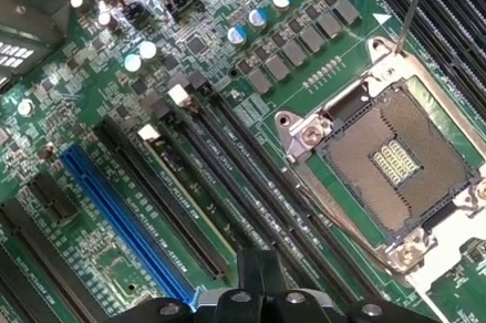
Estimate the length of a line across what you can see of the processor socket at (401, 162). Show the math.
True size ≈ 7.9 cm
Edges: (331, 220), (462, 113)
Size in the image = sqrt((462 - 331)^2 + (220 - 113)^2) = 169 px
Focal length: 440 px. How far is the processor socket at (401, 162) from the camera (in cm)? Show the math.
Distance = focal length * true size / size in the image = 440 * 7.9 / 169 = 20.6 cm
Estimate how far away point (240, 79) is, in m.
0.208
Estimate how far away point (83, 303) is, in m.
0.207
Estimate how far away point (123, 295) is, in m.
0.208
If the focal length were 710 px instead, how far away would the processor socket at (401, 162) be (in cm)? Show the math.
Distance = focal length * true size / size in the image = 710 * 7.9 / 169 = 33.2 cm
